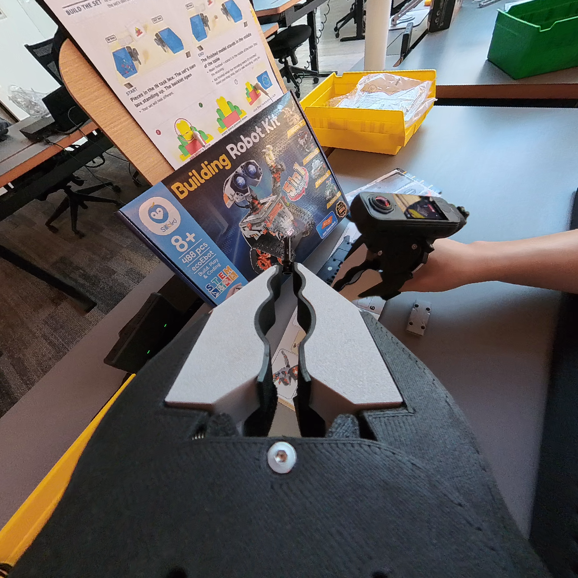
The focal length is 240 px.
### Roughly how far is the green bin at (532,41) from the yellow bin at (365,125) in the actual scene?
444 millimetres

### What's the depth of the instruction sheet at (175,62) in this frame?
342 millimetres

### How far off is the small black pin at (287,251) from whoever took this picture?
149 millimetres

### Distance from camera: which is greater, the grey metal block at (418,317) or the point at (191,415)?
the grey metal block at (418,317)

